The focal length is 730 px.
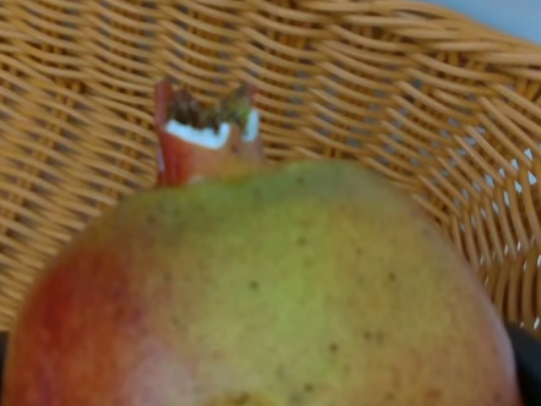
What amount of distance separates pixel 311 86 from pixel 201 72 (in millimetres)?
33

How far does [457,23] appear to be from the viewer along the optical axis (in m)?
0.199

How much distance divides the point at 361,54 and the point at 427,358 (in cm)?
13.4

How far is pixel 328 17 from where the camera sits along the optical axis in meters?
0.199

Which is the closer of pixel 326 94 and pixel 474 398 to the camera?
pixel 474 398

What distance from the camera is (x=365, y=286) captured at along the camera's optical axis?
0.083 m

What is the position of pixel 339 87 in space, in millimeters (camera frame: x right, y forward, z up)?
(20, 213, 33)

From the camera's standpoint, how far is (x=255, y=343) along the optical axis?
7.7cm

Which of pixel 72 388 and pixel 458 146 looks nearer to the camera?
pixel 72 388

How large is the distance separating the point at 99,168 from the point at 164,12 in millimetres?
53

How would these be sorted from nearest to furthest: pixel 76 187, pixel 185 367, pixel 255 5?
pixel 185 367 < pixel 255 5 < pixel 76 187

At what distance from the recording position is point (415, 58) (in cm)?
20.1

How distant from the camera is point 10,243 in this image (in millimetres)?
217

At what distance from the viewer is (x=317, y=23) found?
7.95 inches

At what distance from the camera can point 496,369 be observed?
90 mm

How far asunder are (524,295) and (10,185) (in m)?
0.151

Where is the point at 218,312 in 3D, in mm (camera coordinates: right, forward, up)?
(-6, 78, -12)

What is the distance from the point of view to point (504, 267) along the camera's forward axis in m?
0.209

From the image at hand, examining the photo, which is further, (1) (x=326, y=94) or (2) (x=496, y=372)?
(1) (x=326, y=94)

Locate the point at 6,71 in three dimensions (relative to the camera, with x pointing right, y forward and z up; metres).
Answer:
(-0.086, 0.238, 0.043)

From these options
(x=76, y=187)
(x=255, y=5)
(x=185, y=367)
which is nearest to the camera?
(x=185, y=367)

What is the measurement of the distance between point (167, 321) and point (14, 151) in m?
0.166
